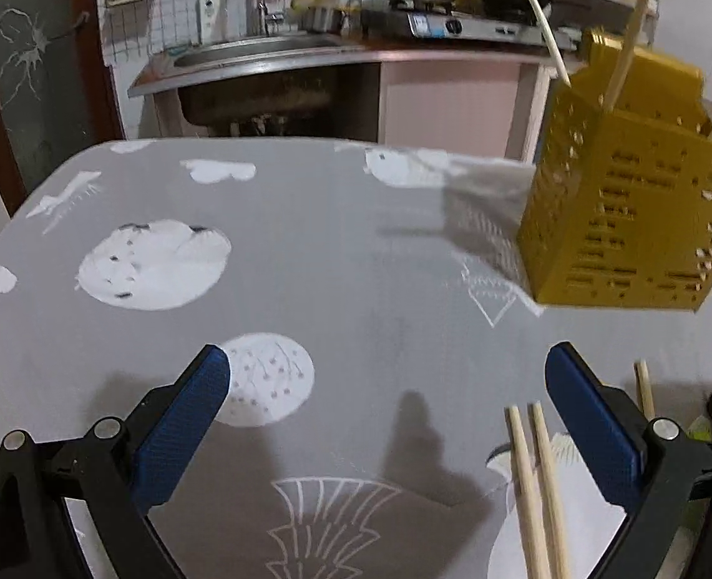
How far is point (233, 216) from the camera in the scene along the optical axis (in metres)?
0.285

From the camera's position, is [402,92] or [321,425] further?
[402,92]

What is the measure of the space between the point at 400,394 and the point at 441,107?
3.474 ft

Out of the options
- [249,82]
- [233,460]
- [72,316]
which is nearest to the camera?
[233,460]

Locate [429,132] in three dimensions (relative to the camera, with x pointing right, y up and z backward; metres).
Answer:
(0.220, 0.470, -1.081)

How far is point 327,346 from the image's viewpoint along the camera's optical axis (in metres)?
0.203

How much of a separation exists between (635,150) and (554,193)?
6.2 centimetres

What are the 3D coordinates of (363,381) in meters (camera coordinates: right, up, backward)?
(0.003, -0.046, -0.189)

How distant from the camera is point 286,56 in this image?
2.441 feet

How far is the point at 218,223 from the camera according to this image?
27.8 centimetres

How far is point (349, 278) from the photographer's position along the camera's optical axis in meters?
0.239

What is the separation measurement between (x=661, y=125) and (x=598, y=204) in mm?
57

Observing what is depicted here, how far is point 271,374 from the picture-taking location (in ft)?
0.623

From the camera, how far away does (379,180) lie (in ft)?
1.046

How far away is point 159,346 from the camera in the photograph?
0.644 ft

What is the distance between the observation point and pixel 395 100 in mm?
954

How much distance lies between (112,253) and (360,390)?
0.209m

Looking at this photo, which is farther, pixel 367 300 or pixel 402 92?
pixel 402 92

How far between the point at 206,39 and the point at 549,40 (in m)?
1.242

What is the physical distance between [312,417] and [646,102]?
11.31 inches

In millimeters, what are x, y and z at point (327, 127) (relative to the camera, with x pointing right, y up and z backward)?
(-102, 545, -1229)

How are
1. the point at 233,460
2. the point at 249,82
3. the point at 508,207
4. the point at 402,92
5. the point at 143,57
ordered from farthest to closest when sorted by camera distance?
the point at 143,57
the point at 402,92
the point at 249,82
the point at 508,207
the point at 233,460

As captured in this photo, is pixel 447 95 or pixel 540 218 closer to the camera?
pixel 540 218
